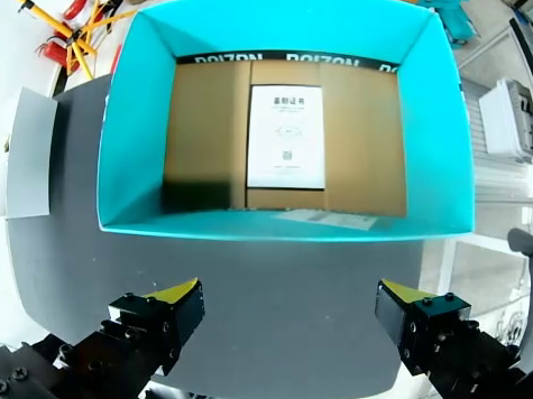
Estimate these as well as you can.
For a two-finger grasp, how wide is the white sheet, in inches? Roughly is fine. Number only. 4
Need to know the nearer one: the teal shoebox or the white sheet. teal shoebox
